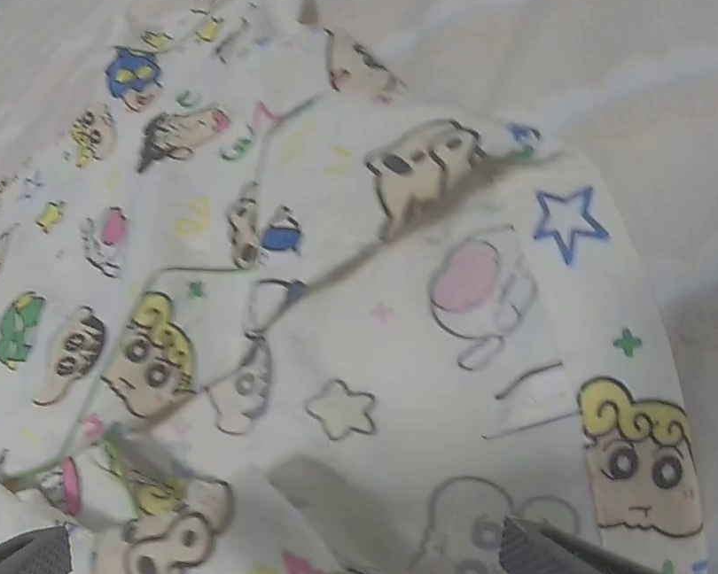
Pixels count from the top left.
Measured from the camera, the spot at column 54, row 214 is 10.2 in away.
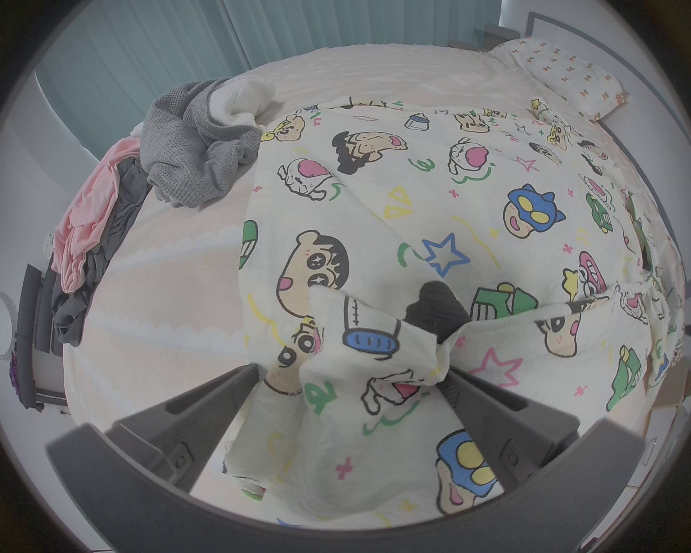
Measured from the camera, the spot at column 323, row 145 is 5.4 in away.
